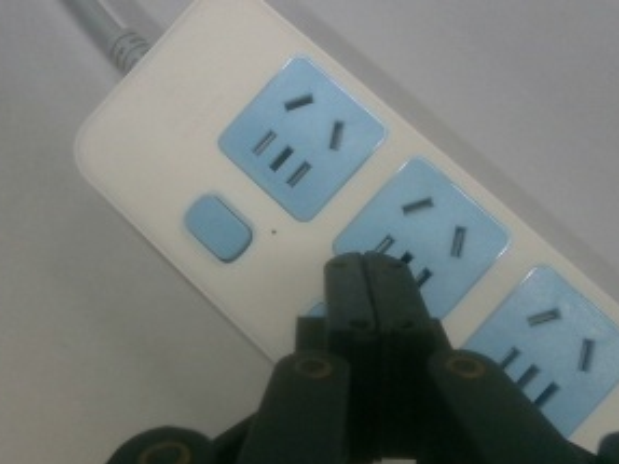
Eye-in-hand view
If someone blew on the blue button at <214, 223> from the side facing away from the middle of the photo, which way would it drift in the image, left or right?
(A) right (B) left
A
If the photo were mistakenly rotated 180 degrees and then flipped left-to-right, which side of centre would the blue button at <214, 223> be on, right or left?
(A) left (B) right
A
